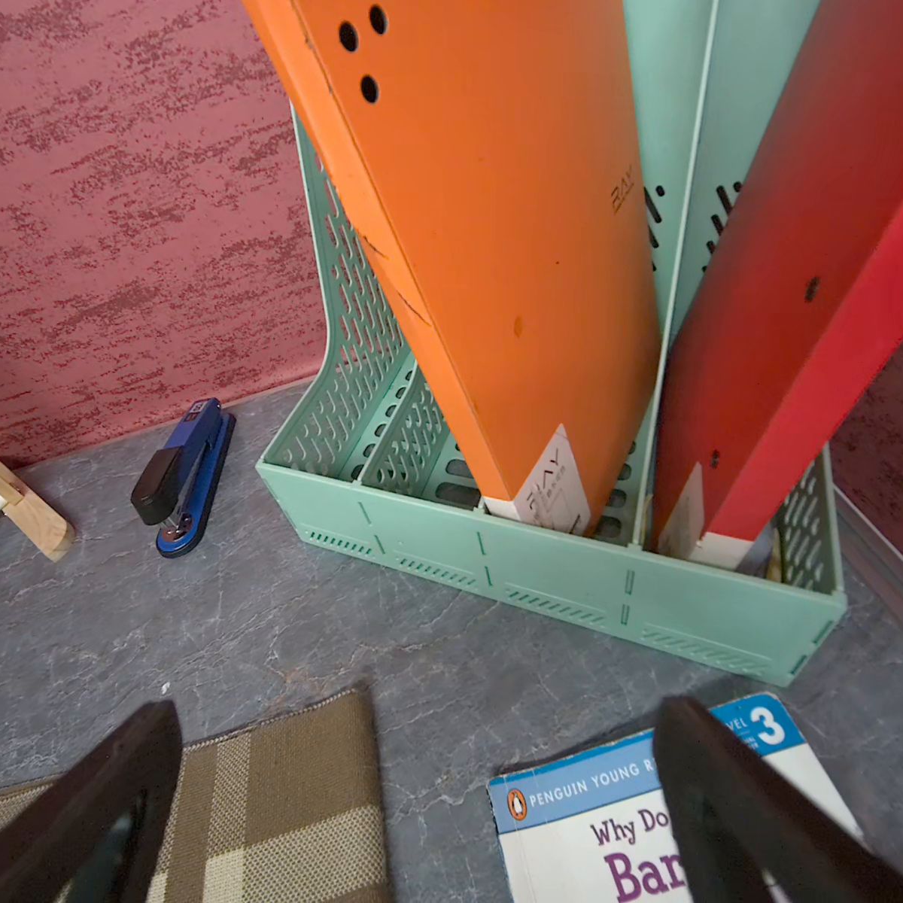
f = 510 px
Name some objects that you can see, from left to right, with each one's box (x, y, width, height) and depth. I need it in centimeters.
1. blue stapler: [131, 399, 105, 159], 42.5 cm
2. orange box file: [245, 0, 415, 533], 21.0 cm
3. green plastic file holder: [257, 0, 590, 686], 33.0 cm
4. penguin young readers book: [488, 694, 371, 209], 24.6 cm

